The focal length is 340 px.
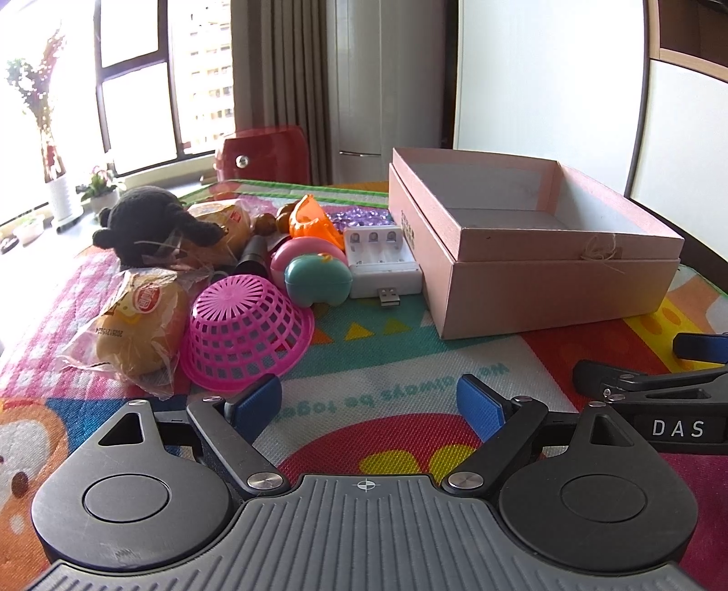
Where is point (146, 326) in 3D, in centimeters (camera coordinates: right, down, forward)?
(-11.2, 1.3, 14.6)

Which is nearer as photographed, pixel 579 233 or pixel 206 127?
pixel 579 233

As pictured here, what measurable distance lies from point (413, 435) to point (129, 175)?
3.08 meters

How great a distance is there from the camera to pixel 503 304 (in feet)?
0.56

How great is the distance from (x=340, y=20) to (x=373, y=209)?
2.437 feet

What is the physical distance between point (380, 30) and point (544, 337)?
33.19 inches

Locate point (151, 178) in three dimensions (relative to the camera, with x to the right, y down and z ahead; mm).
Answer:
(-1791, -1010, 2286)

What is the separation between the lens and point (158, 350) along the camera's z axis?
144 millimetres

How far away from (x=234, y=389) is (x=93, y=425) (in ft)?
0.28

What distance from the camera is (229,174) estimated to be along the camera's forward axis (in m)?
0.74

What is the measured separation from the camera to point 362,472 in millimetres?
123

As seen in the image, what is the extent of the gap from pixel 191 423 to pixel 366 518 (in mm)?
60

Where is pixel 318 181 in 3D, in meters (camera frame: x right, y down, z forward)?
(-0.155, -0.380, 1.037)

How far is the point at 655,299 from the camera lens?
18.7 centimetres

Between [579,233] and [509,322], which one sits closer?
[579,233]

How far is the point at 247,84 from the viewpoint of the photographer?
873mm

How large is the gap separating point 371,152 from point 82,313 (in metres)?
0.82

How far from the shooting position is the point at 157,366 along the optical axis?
14.5 cm

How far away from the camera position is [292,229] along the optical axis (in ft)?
0.80

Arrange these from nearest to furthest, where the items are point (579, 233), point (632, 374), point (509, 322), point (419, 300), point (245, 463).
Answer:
1. point (245, 463)
2. point (632, 374)
3. point (579, 233)
4. point (509, 322)
5. point (419, 300)

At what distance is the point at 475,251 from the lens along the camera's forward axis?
0.501ft

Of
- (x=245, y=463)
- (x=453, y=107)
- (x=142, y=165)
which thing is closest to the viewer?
(x=245, y=463)

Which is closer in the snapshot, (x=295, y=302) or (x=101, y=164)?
(x=295, y=302)
